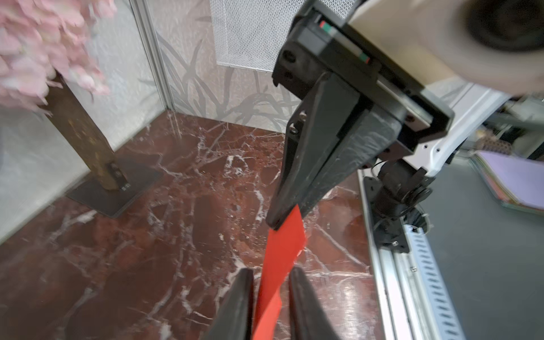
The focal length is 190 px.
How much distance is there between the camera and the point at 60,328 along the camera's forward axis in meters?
0.284

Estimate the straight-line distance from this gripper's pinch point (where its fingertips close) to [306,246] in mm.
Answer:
329

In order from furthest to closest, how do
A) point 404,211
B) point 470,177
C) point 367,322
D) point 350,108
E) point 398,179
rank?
point 470,177 > point 404,211 > point 398,179 > point 367,322 > point 350,108

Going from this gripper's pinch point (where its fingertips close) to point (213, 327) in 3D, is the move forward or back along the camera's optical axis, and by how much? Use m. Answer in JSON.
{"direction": "back", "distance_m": 0.034}

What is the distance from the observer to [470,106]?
0.301 meters

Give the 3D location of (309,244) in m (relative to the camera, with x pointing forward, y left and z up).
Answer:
(0.403, -0.082, -0.151)

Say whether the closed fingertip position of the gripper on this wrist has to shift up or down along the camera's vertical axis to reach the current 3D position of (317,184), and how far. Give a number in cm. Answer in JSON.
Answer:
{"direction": "up", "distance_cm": 4.3}

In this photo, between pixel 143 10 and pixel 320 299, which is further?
pixel 143 10

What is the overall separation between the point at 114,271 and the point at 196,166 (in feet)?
0.900

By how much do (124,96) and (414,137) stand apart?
75.9 cm

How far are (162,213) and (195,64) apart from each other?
1.622 feet

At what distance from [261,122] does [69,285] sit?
0.626 meters

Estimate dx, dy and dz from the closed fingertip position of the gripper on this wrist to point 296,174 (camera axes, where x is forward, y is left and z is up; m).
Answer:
(0.004, -0.013, 0.048)

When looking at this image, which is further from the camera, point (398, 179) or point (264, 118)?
point (264, 118)

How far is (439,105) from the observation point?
105 millimetres

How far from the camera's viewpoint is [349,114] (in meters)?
0.097

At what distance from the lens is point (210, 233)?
40.3cm

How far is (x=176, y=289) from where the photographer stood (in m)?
0.328

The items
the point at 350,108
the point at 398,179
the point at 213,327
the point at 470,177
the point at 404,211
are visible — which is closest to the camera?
the point at 213,327

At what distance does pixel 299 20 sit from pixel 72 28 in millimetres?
339

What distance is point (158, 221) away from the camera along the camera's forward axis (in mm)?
414

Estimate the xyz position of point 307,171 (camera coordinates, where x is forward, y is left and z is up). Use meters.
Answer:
(0.099, -0.019, -0.001)

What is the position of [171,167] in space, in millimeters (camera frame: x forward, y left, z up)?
(526, 275, 4)

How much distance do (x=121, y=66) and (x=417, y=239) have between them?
90.6cm

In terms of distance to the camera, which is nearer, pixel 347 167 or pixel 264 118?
pixel 347 167

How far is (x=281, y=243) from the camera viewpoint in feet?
0.293

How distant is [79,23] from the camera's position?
260 mm
